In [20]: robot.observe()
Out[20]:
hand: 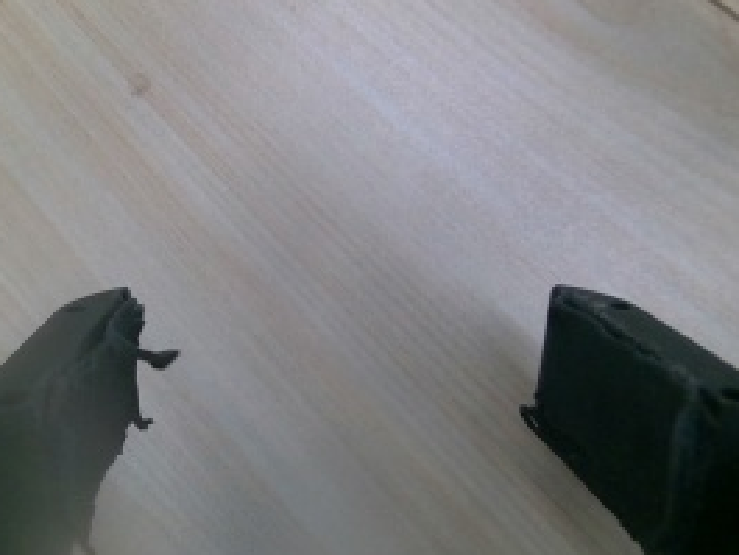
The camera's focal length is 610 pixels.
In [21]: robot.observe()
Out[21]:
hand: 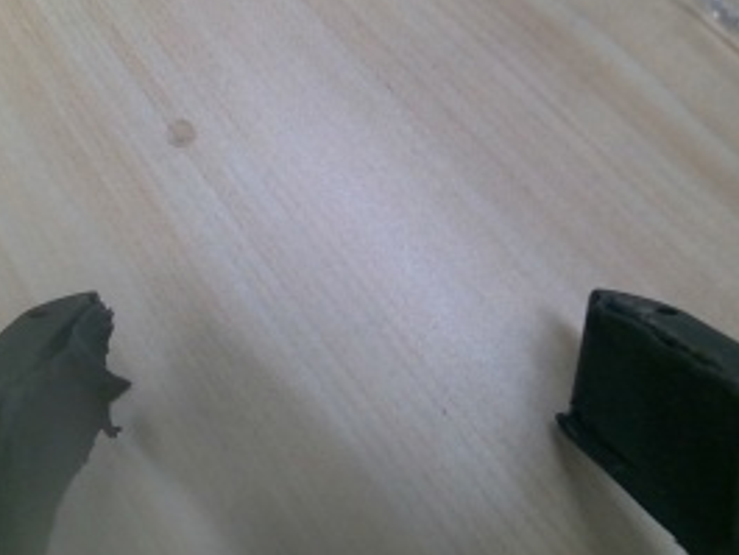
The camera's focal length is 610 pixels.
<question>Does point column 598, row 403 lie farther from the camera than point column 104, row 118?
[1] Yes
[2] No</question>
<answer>2</answer>
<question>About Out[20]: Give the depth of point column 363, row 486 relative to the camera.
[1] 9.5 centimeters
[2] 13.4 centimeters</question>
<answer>2</answer>
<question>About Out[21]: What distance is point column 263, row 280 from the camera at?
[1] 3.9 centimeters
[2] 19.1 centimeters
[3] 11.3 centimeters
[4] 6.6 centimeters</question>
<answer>3</answer>
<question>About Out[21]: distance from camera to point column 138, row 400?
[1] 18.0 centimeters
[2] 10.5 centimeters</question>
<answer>2</answer>
